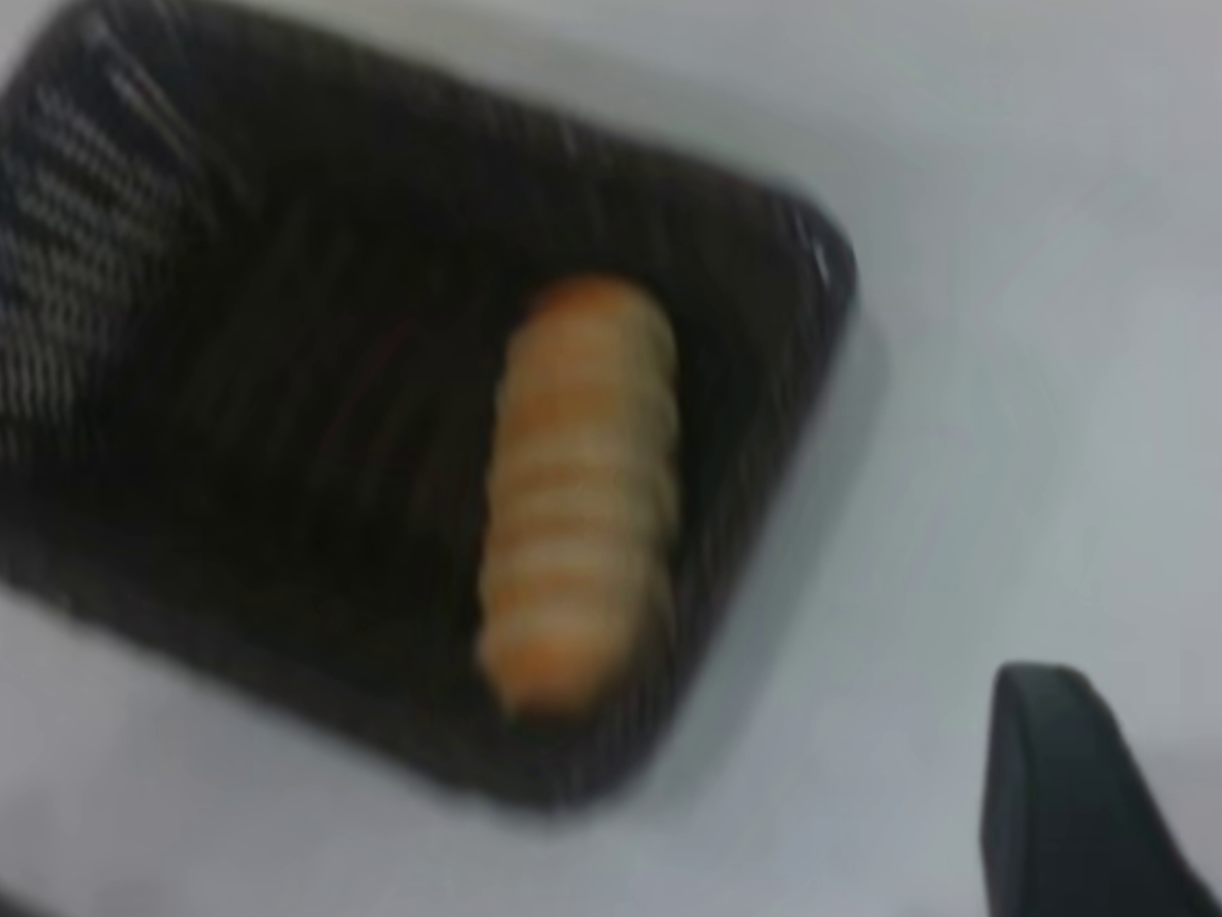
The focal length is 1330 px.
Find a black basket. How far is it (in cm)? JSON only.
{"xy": [229, 264], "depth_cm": 52.5}
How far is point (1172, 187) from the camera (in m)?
0.47
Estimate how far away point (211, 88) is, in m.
0.47
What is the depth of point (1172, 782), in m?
0.42
